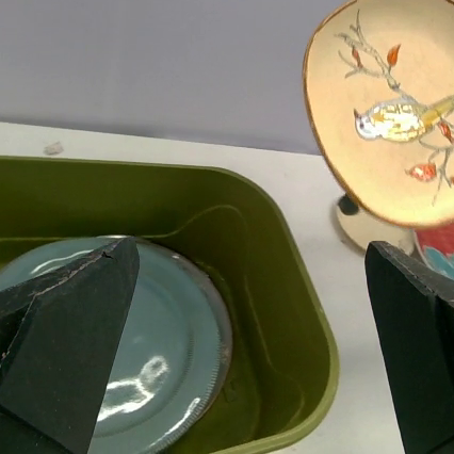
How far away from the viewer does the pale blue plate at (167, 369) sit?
Roughly 0.375 meters.

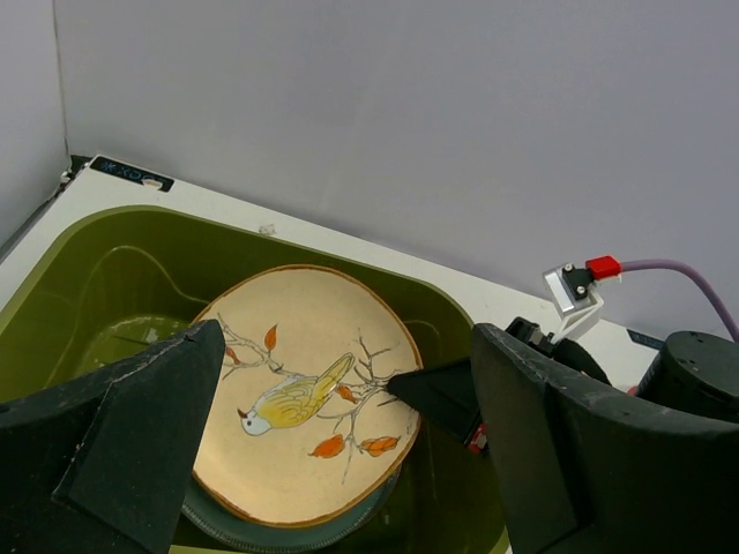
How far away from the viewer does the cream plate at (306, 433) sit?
Roughly 0.363 meters.

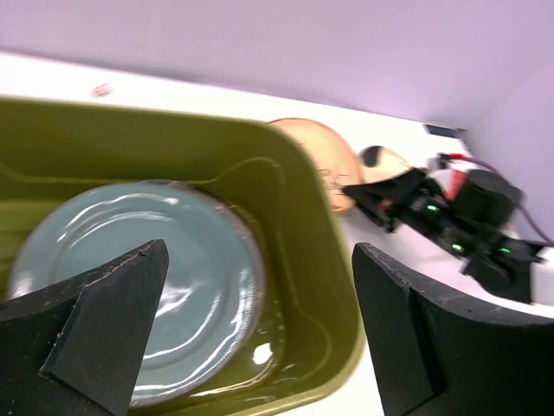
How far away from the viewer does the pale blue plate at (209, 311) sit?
Roughly 0.337 meters.

